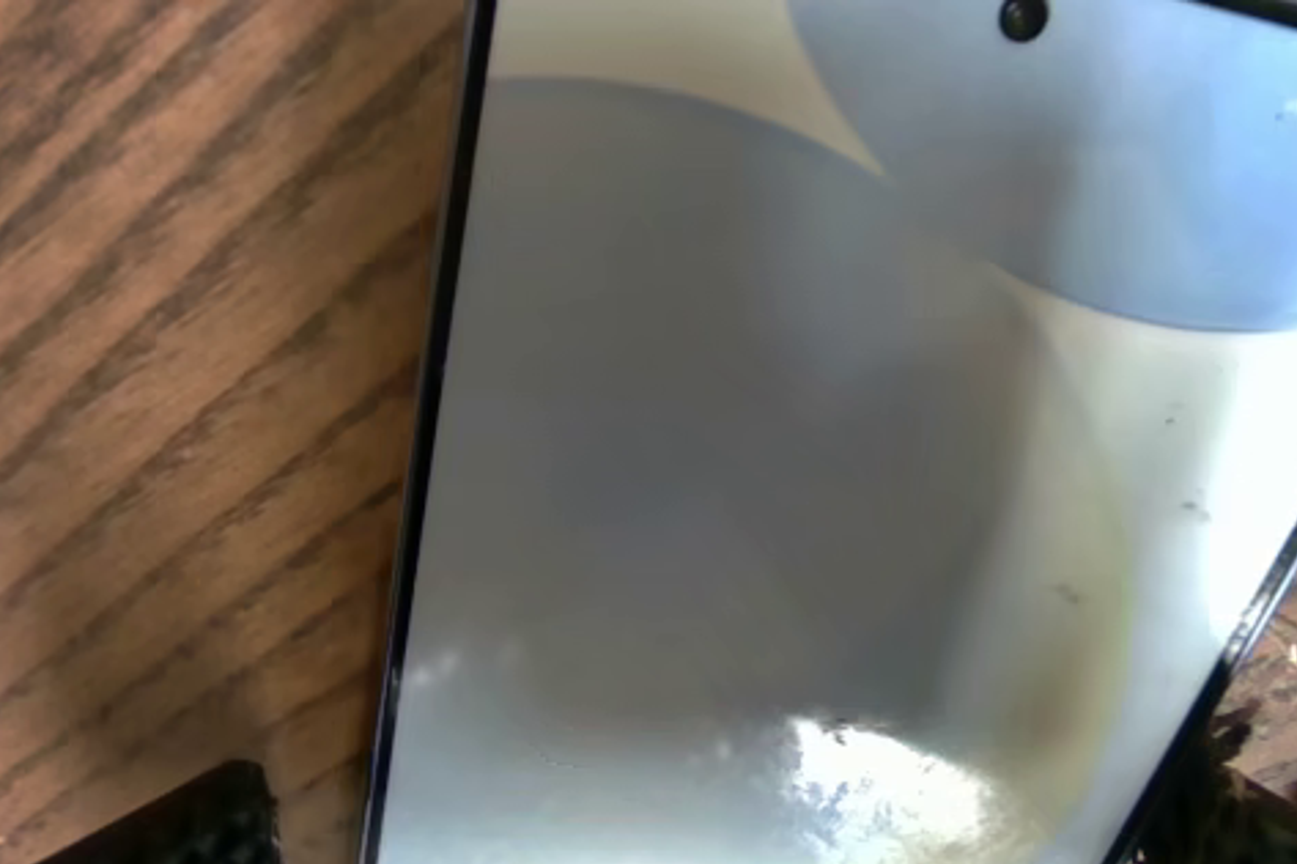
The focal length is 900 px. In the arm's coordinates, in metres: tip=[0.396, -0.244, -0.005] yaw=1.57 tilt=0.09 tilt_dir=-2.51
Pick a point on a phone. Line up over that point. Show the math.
Phone: pixel (947, 286)
Going straight down, the gripper lands at: (677, 807)
Offset right in the image ≈ 0.022 m
Offset up in the image ≈ 0.056 m
Image right, in the arm's axes = (cos(yaw), sin(yaw)) = (cos(1.57), sin(1.57)) = (0.001, 1.000)
Image up, in the arm's axes = (-sin(yaw), cos(yaw)) = (-1.000, 0.001)
Move = offset right × image right + offset up × image up = 0.022 × (0.001, 1.000) + 0.056 × (-1.000, 0.001) = (-0.056, 0.022) m
Target = tip + move = (0.396, -0.244) + (-0.056, 0.022) = (0.340, -0.222) m
Length of the move = √((-0.056)² + 0.022²) = 0.060 m
Lined up before moving (within 0.02 m)? 0.060 ≥ 0.02, so no
